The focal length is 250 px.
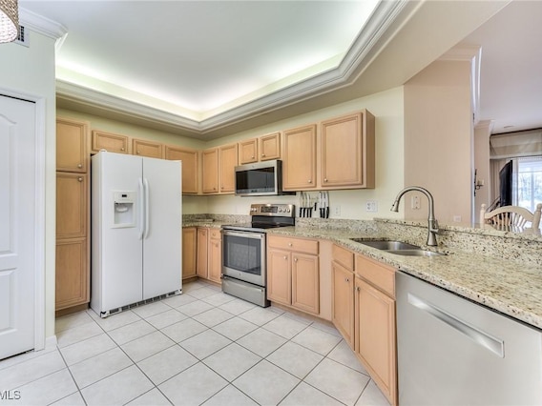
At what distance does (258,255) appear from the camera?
3.02m

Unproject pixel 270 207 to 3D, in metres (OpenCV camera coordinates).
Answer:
(-0.02, 0.06, 3.59)

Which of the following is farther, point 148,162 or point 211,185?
point 211,185

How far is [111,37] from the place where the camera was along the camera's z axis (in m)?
2.29

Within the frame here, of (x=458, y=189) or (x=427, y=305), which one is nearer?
(x=427, y=305)

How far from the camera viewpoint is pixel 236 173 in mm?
3678

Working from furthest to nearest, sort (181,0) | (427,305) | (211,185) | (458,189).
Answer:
1. (211,185)
2. (458,189)
3. (181,0)
4. (427,305)

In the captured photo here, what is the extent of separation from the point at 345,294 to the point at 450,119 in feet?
7.35

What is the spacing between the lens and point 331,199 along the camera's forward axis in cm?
313

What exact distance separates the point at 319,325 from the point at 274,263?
0.78 meters

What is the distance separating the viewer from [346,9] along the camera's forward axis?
2.06 metres

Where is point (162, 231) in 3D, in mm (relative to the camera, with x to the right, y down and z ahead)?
(-1405, 365, 3125)

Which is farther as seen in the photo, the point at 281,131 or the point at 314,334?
the point at 281,131

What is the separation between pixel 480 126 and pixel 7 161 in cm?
732

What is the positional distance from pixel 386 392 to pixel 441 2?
233 cm

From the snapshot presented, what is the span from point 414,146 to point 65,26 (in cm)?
347

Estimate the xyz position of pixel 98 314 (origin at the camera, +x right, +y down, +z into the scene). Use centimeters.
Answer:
(-191, 123, 264)

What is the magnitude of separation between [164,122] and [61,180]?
1558mm

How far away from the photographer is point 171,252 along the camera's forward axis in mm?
3205

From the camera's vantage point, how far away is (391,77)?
7.90ft

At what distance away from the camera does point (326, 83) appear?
101 inches

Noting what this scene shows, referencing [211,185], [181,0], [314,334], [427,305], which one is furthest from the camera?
[211,185]

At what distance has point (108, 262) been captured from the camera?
2638 millimetres
